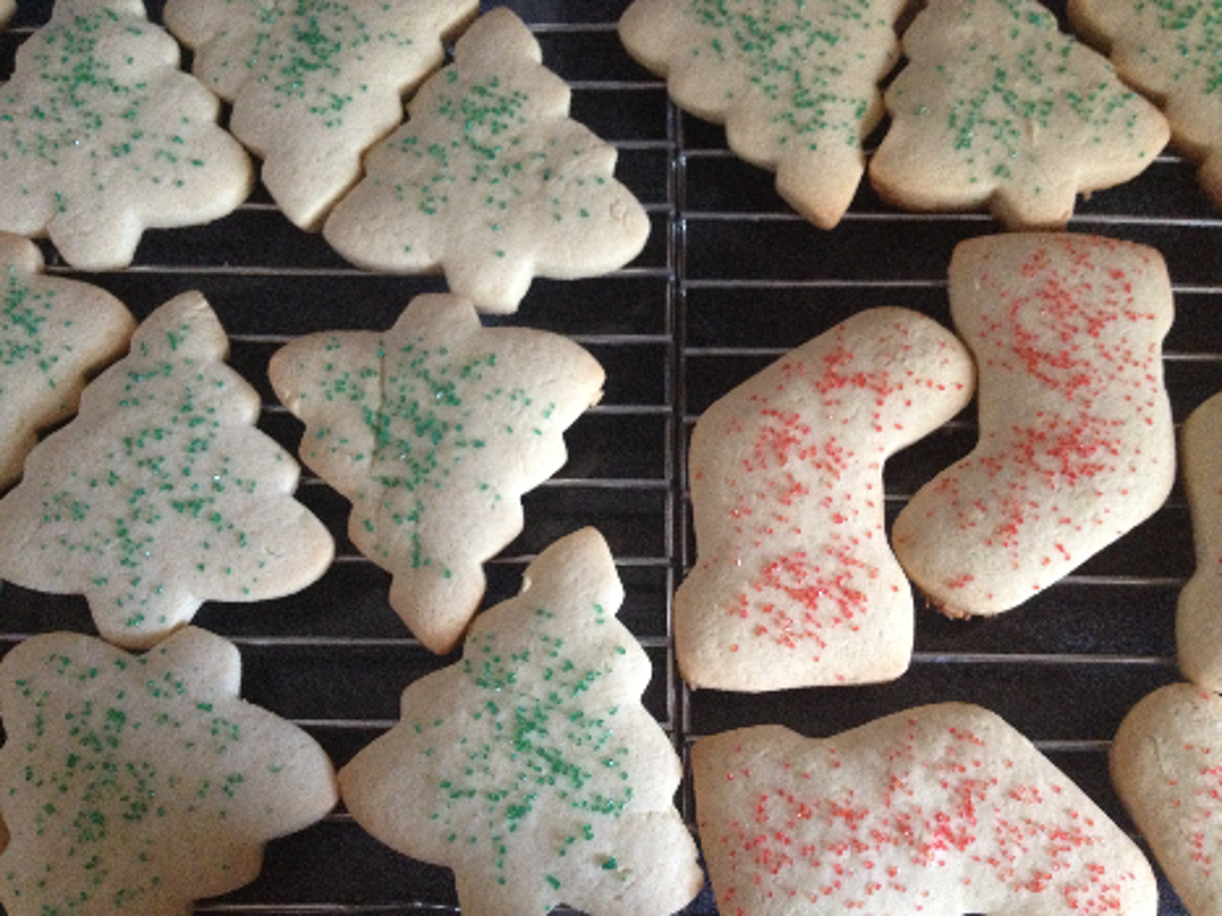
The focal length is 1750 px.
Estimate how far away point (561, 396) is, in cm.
38.1
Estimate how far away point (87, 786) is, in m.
0.366
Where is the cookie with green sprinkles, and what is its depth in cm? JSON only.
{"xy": [435, 443], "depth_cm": 37.8}
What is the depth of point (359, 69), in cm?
40.4
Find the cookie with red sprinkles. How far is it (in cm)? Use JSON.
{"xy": [1047, 417], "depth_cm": 37.8}
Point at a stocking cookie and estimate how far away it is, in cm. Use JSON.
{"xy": [812, 509], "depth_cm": 37.6}
